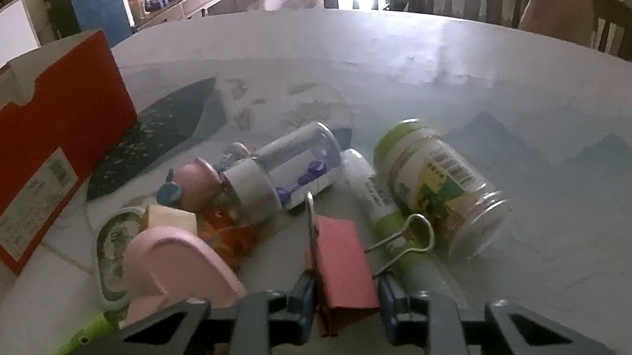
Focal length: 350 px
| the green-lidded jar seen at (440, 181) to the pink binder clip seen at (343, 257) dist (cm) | 6.5 |
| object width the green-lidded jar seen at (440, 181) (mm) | 40 |
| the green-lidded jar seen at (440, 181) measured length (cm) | 8.6 |
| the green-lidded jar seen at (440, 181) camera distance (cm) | 17.4 |
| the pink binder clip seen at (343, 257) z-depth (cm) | 14.5 |
